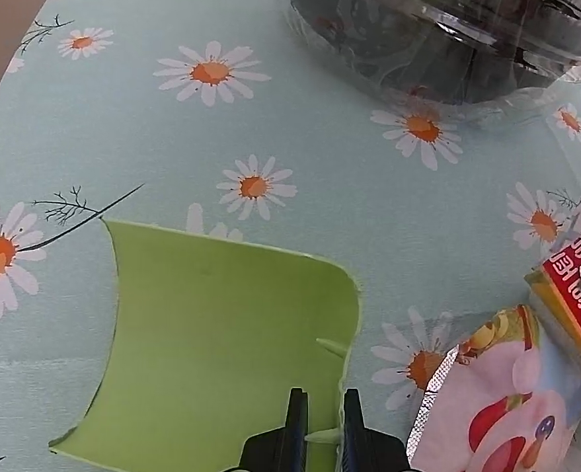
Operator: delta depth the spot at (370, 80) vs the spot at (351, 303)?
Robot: 10.4 cm.
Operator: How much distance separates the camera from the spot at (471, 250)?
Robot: 19.8 cm.
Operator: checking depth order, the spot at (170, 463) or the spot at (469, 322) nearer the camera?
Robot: The spot at (170, 463).
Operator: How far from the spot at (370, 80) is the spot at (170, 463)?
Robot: 21.8 cm.
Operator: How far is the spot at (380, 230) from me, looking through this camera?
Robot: 19.3 cm.
